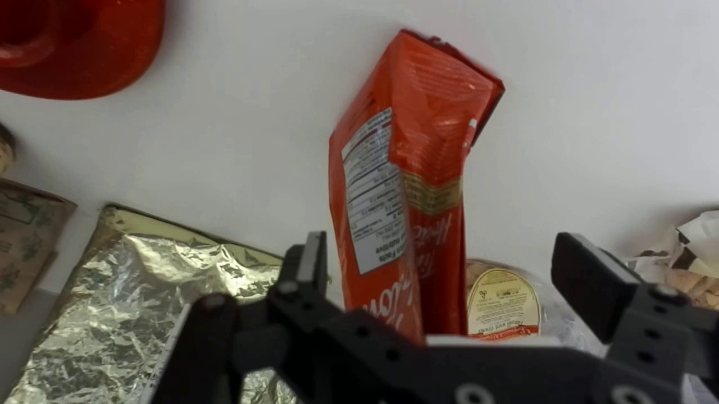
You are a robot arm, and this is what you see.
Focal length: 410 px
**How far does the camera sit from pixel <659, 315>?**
Judging by eye, pixel <659, 315> is 4.1 inches from the camera.

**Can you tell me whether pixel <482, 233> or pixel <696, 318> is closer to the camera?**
Looking at pixel <482, 233> and pixel <696, 318>, the camera sits closer to pixel <696, 318>.

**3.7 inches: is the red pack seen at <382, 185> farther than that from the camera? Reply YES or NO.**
YES

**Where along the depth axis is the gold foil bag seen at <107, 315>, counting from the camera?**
Measured from the camera, the gold foil bag seen at <107, 315> is 16.9 inches away.

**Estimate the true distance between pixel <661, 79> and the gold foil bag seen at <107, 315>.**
Measured in 3D, the distance from pixel <661, 79> to the gold foil bag seen at <107, 315> is 20.0 inches.

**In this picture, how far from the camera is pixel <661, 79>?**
Pixel <661, 79> appears at a camera distance of 9.0 inches.

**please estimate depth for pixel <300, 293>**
The distance from the camera to pixel <300, 293> is 4.5 inches.

